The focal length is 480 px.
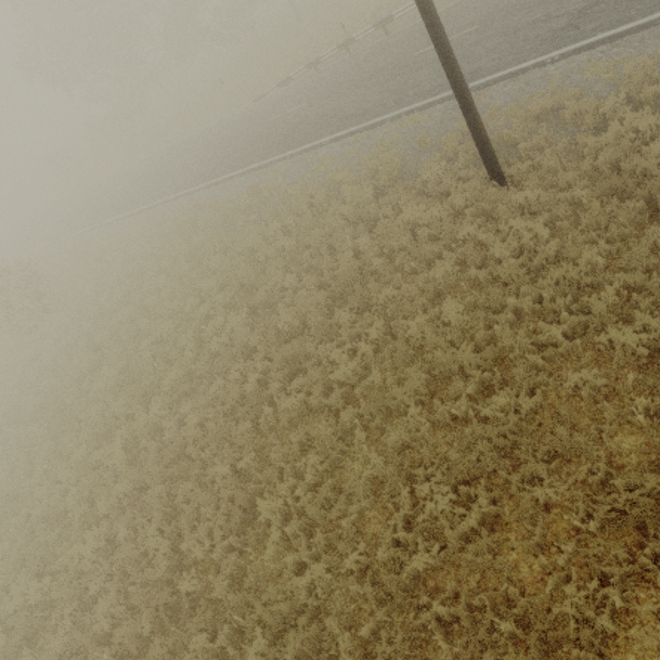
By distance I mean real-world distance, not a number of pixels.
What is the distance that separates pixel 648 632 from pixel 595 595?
1.74 ft

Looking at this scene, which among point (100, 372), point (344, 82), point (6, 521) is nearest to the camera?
point (6, 521)

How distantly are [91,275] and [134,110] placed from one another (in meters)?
20.0

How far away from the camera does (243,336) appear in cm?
1208

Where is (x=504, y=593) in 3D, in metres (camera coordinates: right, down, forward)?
(2.11, 3.23, 6.45)

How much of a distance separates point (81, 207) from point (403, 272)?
29.9 meters

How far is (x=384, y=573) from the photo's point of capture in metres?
7.11

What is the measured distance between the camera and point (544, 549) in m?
6.61

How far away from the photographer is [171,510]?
10108 millimetres

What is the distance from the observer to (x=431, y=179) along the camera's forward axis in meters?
12.2

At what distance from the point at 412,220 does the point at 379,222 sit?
1.21 metres

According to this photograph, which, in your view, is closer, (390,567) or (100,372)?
(390,567)

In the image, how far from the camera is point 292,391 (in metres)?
9.95

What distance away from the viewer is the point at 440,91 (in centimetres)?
1469

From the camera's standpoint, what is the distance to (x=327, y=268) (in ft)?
40.5

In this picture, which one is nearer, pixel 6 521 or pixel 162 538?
pixel 162 538

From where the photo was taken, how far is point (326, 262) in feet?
40.1

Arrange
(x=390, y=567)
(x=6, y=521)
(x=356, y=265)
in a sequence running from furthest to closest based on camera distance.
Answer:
(x=6, y=521)
(x=356, y=265)
(x=390, y=567)

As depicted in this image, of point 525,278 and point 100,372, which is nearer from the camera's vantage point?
point 525,278

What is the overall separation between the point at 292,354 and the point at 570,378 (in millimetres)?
5322

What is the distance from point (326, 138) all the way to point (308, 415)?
11.3 m

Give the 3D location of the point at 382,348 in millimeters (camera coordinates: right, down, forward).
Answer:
(1009, 337, 9787)

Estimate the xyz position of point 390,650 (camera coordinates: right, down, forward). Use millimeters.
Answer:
(689, 3886, 6258)
